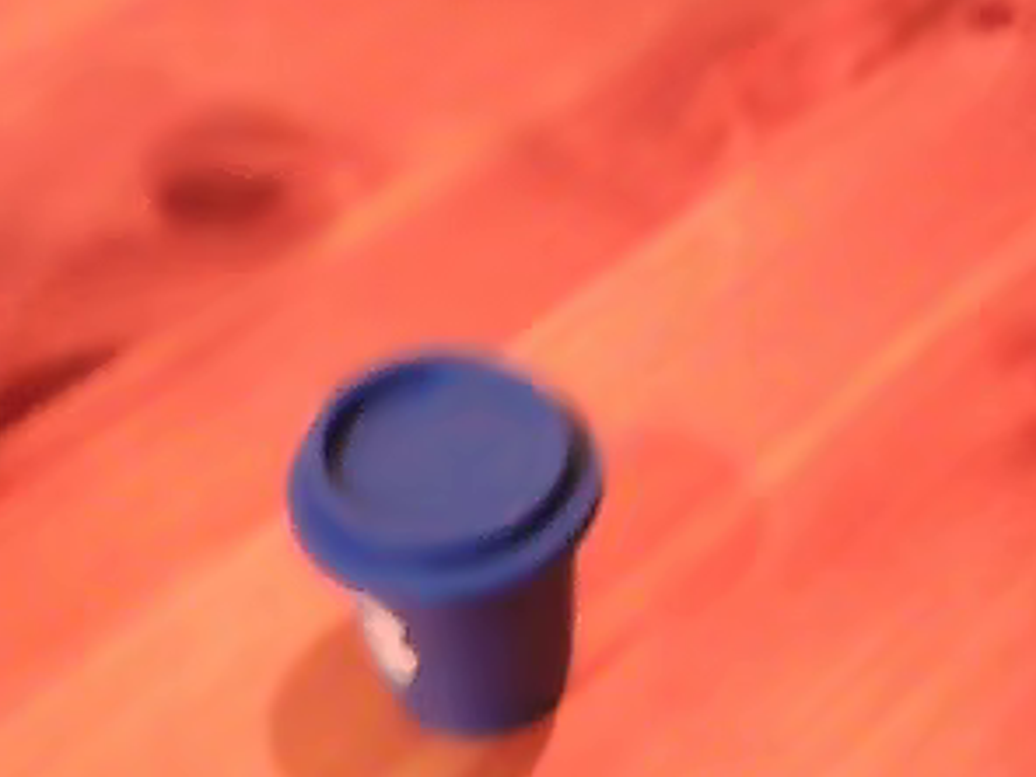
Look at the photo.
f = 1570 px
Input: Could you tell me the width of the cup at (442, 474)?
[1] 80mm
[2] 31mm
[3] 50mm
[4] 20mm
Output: 2
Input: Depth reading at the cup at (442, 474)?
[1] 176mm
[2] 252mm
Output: 1
